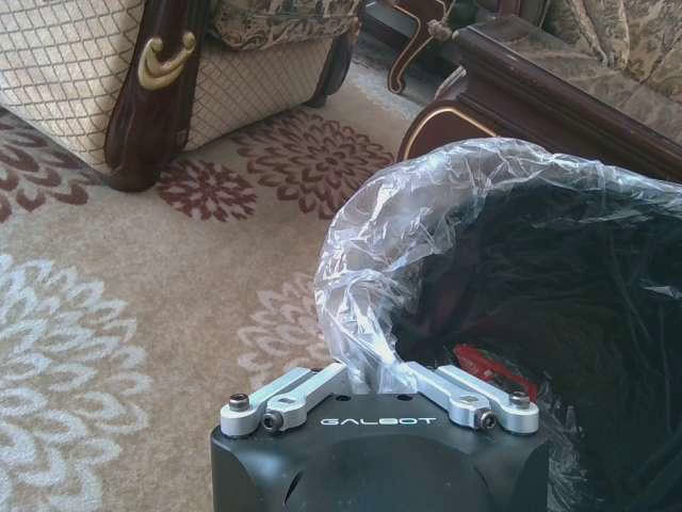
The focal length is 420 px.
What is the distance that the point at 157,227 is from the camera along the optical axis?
77.7 centimetres

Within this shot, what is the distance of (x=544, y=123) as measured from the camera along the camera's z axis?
56.4 centimetres

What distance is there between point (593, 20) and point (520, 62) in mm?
1357

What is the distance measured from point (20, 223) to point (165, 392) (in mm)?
377

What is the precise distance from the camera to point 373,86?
1846mm

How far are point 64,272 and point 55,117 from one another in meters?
0.26

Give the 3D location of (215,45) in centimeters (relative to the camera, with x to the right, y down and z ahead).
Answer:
(-23.7, -40.4, 77.4)

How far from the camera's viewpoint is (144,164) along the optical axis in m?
0.78

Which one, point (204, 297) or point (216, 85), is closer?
point (204, 297)

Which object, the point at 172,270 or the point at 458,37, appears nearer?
the point at 458,37

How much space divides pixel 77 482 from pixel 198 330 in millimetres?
250

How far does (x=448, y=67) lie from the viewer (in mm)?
2367

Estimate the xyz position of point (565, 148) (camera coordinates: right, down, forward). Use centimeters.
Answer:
(30.4, -15.6, 57.1)

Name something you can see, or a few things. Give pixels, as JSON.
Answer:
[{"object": "bin", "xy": [555, 321]}]

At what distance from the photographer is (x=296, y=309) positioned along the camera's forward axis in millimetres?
769

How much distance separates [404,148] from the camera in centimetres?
68.2

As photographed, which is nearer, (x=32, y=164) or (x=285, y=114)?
(x=32, y=164)

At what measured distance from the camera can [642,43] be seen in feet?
5.99
